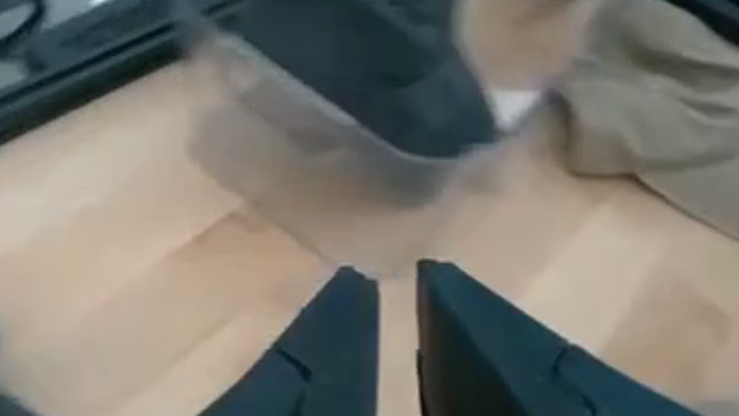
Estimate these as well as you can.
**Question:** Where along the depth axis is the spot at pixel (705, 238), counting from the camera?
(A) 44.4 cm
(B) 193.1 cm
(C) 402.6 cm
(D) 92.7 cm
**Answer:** A

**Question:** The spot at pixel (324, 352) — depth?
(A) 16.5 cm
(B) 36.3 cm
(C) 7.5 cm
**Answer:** C

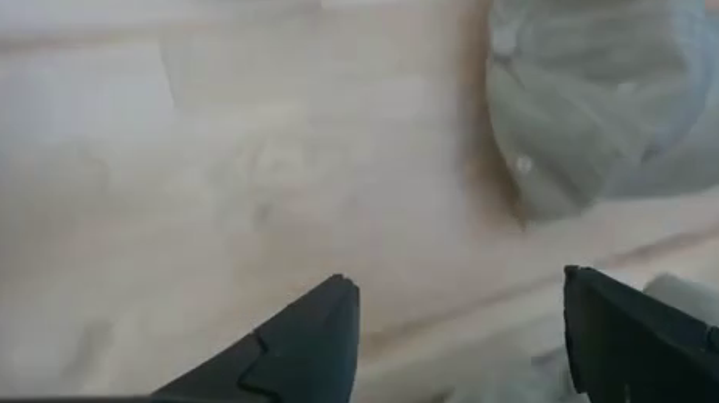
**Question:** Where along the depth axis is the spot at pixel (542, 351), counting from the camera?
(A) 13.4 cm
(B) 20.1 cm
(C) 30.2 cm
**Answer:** C

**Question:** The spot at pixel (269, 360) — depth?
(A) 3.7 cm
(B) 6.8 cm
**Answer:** B

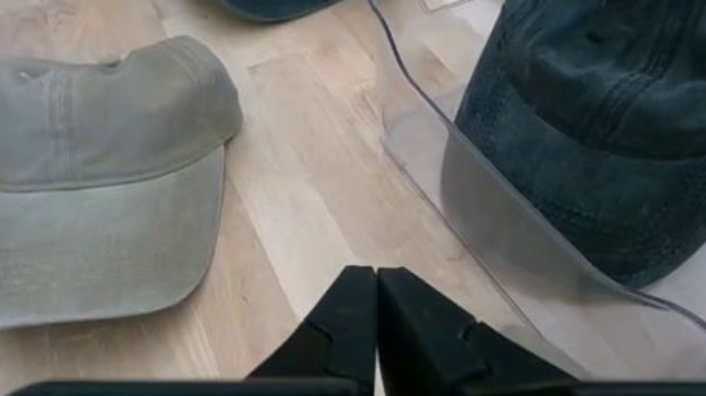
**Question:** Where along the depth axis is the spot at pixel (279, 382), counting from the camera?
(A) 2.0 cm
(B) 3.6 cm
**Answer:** B

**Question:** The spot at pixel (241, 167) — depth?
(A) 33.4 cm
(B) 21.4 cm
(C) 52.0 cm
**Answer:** A

